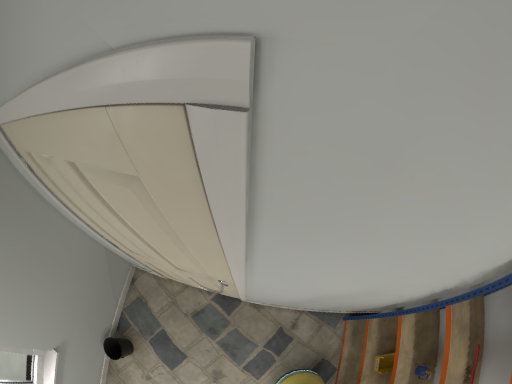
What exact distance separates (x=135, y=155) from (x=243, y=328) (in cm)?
194.7

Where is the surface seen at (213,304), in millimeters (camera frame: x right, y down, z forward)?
(-424, 1122, 1723)

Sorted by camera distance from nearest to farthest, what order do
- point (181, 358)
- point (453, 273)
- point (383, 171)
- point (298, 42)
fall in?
point (298, 42)
point (383, 171)
point (453, 273)
point (181, 358)

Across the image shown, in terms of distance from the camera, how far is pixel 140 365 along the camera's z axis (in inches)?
47.90

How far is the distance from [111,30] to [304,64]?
0.152m

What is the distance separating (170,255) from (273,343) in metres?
1.552

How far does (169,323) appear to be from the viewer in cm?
155.4

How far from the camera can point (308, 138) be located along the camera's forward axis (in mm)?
152

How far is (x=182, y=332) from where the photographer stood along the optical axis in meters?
1.518

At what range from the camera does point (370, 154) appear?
149 mm

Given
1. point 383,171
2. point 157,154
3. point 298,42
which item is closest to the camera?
point 298,42

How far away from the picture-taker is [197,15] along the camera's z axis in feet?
0.279

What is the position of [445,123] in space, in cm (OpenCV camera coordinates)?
(15.2, -5.5, 9.9)

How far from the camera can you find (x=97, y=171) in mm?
295

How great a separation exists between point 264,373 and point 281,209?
202.2cm

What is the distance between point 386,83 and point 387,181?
10.4 centimetres

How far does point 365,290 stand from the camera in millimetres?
617

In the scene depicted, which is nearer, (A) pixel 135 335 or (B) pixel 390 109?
(B) pixel 390 109

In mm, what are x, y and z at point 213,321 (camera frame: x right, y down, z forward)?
(-416, 1268, 1621)

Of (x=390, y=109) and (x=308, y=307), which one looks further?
(x=308, y=307)

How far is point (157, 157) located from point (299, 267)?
1.289 ft

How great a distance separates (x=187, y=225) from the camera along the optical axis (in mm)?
367
